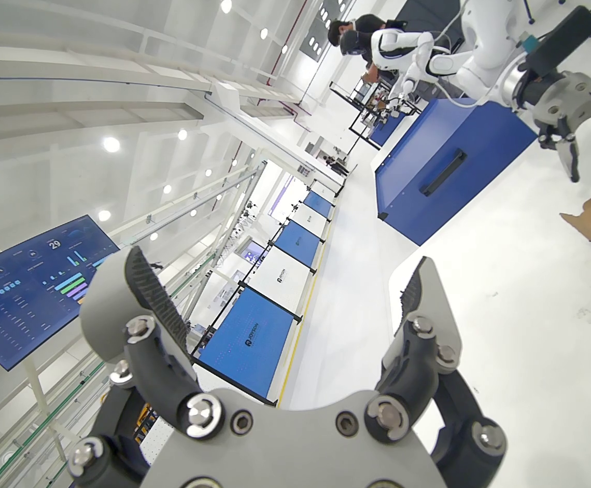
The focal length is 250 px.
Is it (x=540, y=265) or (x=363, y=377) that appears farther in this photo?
(x=363, y=377)

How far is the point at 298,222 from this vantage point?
5997 mm

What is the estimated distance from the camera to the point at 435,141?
2.671 feet

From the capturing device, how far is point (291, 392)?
8.750ft

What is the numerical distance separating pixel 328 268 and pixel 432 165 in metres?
3.943

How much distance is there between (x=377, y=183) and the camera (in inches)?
45.69

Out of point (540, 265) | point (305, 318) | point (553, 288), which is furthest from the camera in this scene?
point (305, 318)

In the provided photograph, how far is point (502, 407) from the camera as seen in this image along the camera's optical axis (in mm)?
290

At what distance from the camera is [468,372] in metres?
0.361

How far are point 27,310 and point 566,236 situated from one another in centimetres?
349.4

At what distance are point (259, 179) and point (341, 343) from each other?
20.070ft

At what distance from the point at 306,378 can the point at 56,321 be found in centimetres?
256.7

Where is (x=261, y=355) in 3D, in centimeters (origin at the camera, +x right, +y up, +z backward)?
(-45.1, -145.9, -319.3)

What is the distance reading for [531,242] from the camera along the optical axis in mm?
394

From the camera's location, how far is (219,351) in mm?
2927

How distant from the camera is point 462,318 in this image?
0.432m

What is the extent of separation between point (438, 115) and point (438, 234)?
1.849ft

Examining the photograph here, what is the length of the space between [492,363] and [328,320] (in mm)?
2771

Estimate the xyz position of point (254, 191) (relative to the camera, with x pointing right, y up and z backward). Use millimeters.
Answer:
(-1254, 1608, -7603)

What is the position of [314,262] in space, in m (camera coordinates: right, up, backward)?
(0.415, -0.389, -5.301)

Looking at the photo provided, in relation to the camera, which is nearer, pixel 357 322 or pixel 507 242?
pixel 507 242

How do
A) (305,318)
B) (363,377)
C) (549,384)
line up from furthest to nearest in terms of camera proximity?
(305,318), (363,377), (549,384)

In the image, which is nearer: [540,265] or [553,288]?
[553,288]
